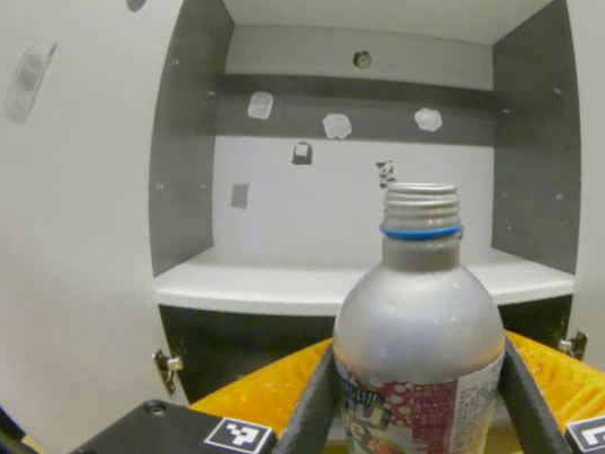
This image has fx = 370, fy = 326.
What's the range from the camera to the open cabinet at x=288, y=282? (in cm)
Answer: 39.2
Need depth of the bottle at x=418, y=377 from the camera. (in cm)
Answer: 9.4
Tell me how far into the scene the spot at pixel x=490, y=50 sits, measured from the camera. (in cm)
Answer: 51.6
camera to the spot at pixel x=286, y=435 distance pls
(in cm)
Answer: 8.8
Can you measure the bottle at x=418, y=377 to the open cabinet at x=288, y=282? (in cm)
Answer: 30.3
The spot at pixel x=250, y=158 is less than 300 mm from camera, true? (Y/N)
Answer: N
